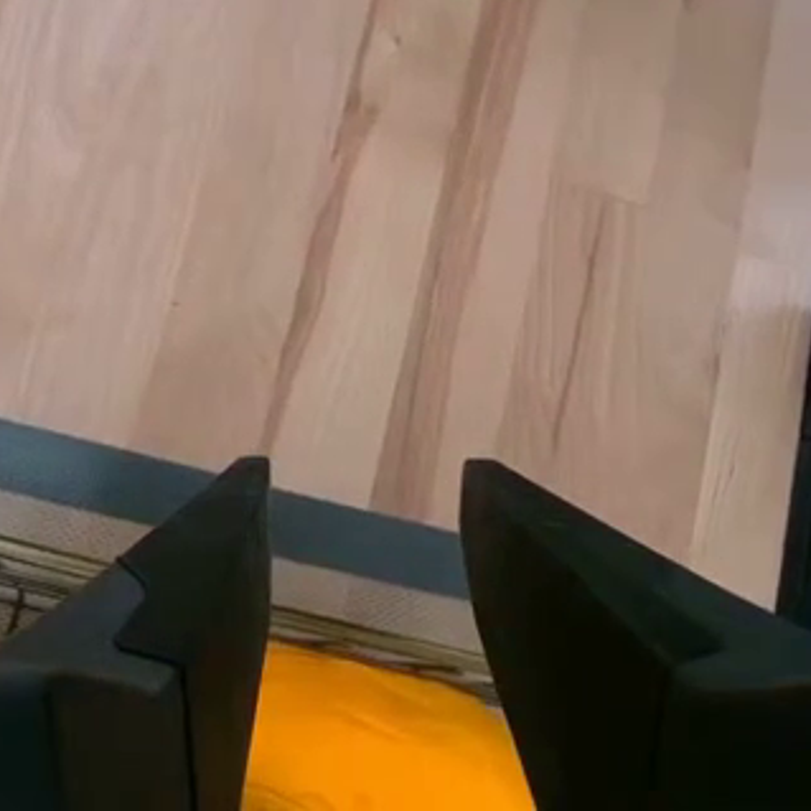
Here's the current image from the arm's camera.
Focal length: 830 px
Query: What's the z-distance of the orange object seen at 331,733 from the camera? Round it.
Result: 0.19 metres
